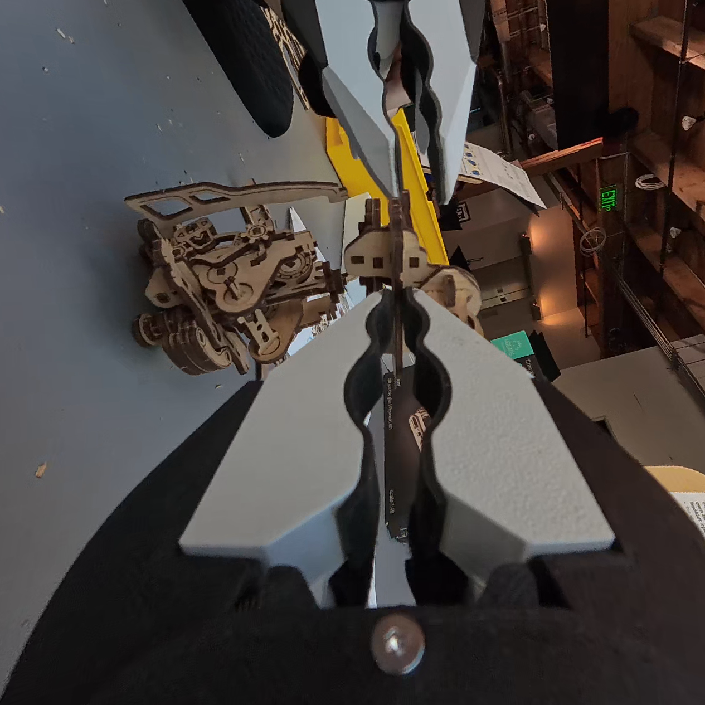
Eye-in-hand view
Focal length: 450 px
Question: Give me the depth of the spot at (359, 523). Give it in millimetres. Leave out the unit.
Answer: 76

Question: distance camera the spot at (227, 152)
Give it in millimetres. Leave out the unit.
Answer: 300

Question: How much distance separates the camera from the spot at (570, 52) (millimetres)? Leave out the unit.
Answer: 4295

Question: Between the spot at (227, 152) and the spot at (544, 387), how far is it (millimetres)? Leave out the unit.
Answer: 279

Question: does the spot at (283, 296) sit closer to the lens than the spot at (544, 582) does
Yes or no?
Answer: No

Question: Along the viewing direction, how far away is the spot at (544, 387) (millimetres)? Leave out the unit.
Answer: 90

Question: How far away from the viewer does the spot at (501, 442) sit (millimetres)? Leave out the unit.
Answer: 78

